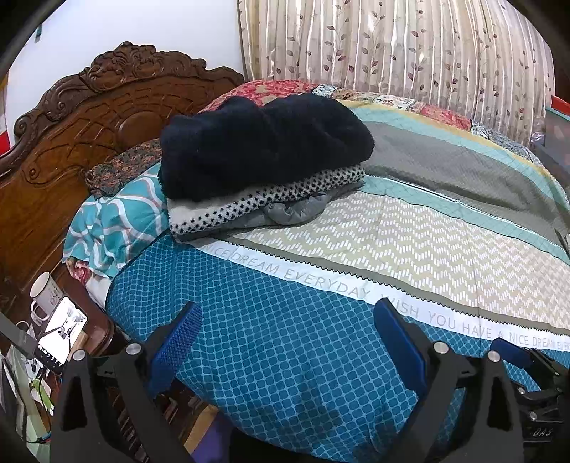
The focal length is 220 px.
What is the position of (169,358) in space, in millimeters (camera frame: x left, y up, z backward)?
(50, -50, -75)

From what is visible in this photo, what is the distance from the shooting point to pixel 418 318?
0.281 metres

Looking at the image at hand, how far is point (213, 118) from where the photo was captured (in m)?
0.384

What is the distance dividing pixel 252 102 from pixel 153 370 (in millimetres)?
525

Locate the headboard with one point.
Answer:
(89,118)

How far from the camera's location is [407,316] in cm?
28.7

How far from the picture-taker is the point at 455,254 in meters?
0.369

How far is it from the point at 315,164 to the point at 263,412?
45.7cm

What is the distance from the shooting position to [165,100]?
28.99 inches

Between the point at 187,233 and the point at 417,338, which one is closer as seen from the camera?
the point at 417,338

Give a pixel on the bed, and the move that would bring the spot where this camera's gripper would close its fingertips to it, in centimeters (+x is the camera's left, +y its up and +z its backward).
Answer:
(292, 356), offset (-1.0, -11.6, -13.1)

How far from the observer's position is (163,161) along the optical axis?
369mm

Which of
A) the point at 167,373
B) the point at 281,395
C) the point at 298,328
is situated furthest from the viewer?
the point at 298,328

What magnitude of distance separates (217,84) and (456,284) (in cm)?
142.1

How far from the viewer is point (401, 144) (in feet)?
1.956

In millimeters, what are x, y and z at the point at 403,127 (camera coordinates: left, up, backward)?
(-409, 400, -607)

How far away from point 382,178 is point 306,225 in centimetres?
32.7

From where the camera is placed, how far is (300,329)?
293 millimetres

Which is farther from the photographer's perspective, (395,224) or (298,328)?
(395,224)
